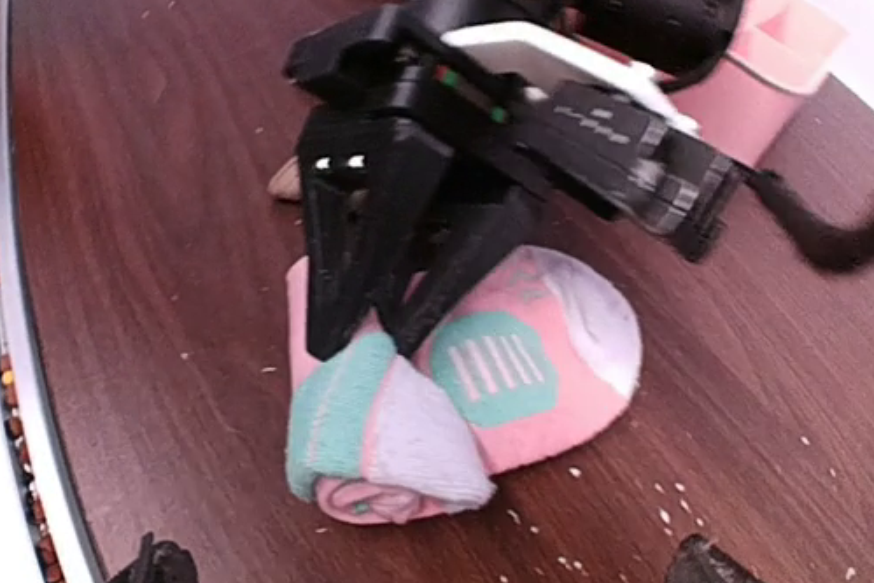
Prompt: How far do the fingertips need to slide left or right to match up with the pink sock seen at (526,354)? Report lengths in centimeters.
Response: right: 3.8 cm

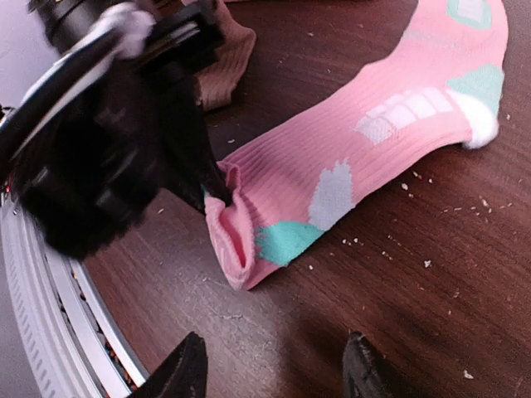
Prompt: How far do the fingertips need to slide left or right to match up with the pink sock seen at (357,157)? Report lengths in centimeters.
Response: right: 4.3 cm

